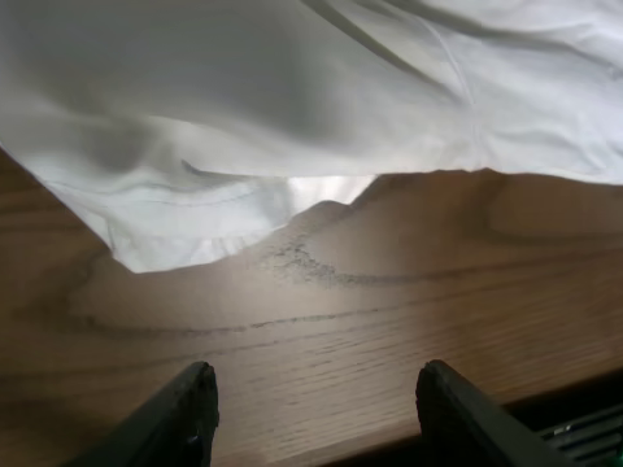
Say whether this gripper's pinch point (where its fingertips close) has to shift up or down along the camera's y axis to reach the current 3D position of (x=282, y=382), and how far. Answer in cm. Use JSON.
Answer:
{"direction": "down", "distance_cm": 5.1}

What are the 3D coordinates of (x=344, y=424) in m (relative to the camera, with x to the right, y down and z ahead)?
(0.021, 0.122, 0.266)

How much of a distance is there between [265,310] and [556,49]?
18.4 centimetres

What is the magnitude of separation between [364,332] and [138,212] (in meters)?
0.14

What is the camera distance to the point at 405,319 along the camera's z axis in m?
0.24

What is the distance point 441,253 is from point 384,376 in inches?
3.40

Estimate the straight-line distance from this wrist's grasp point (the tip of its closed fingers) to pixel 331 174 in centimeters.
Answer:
11.0

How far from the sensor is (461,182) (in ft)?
0.68

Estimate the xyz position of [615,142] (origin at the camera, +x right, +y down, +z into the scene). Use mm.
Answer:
(160, -48, 217)

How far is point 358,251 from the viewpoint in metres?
0.21

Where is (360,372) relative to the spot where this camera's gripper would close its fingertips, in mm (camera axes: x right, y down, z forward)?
(28, 49, 154)

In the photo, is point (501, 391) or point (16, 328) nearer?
point (16, 328)

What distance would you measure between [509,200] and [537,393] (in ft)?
0.54

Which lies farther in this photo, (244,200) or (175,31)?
(244,200)

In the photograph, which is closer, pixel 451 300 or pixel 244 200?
pixel 244 200

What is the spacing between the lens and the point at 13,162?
161mm

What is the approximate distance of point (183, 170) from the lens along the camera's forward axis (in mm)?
175

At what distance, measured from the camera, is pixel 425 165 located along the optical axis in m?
0.20

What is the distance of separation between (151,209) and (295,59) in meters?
0.09

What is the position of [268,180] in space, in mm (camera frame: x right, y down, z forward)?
(-19, -23, 185)

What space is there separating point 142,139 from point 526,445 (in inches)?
6.32

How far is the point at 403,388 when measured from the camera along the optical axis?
26.4 cm

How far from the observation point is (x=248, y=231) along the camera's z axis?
192mm

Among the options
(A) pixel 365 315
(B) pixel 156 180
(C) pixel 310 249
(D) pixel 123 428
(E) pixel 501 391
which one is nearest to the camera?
(D) pixel 123 428

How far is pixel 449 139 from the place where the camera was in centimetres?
19.6

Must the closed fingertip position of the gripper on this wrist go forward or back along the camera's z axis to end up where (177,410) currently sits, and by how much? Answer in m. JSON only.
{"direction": "back", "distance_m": 0.025}

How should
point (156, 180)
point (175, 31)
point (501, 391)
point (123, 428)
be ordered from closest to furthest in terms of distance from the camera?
point (123, 428), point (175, 31), point (156, 180), point (501, 391)
